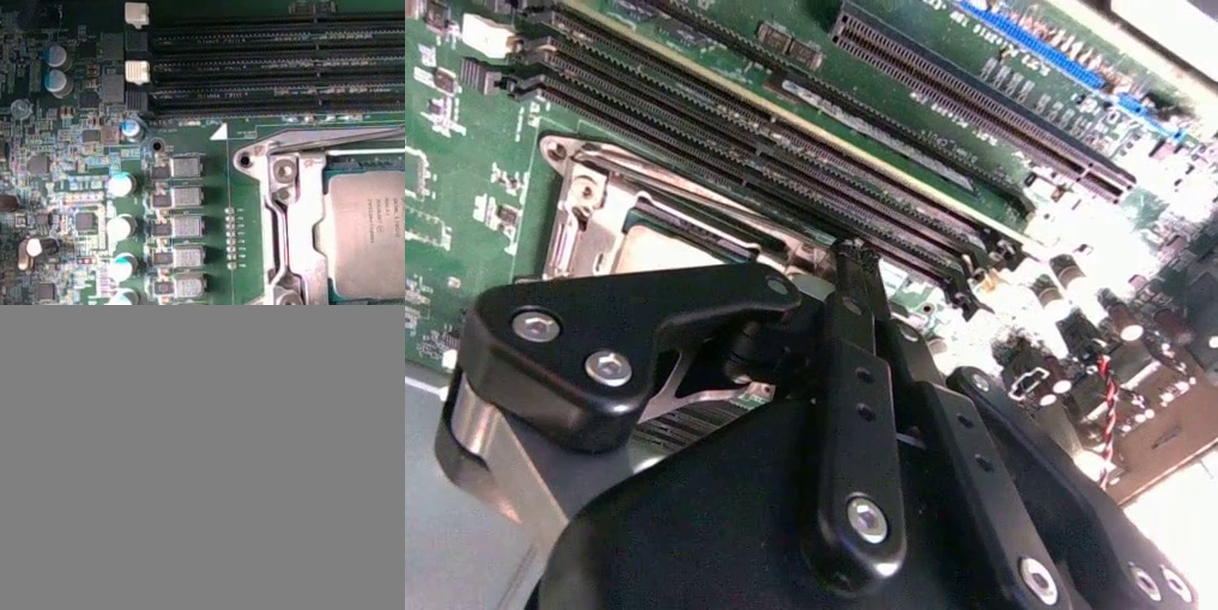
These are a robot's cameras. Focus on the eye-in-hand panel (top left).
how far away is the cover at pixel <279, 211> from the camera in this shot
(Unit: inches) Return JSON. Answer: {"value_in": 6.5}
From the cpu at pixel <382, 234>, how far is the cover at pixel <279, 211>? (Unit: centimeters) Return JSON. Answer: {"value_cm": 3.6}
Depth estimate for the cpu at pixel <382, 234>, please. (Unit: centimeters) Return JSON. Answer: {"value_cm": 16.0}
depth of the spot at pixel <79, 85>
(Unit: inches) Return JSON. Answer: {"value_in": 7.0}
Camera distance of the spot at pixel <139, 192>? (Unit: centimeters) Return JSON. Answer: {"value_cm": 17.4}
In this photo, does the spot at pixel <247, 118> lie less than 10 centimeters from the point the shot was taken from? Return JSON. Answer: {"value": false}
